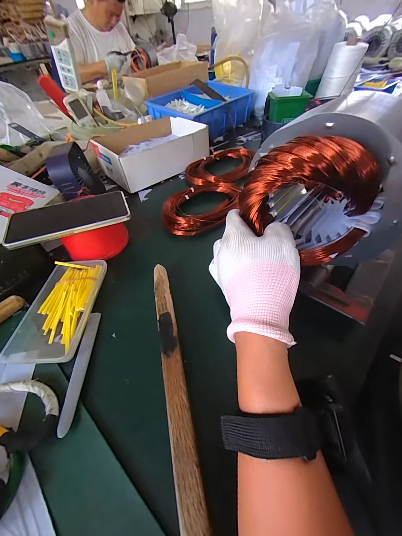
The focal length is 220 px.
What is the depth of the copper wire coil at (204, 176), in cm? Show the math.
Opposite edges: (186, 168), (250, 164)
Physical size across the view ≈ 15.4 cm
Size in the image = √((250 − 186)² + (168 − 164)²) = 64 px
Depth = focal length × physical size / size in the image = 220 × 15.4 / 64 = 52.9 cm
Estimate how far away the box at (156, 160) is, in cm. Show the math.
Opposite edges: (100, 165), (208, 133)
Physical size across the view ≈ 28.5 cm
Size in the image = √((208 − 100)² + (165 − 133)²) = 113 px
Depth = focal length × physical size / size in the image = 220 × 28.5 / 113 = 55.5 cm
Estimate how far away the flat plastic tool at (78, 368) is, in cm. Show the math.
Opposite edges: (95, 312), (60, 438)
Physical size across the view ≈ 14.7 cm
Size in the image = √((95 − 60)² + (438 − 312)²) = 131 px
Depth = focal length × physical size / size in the image = 220 × 14.7 / 131 = 24.7 cm
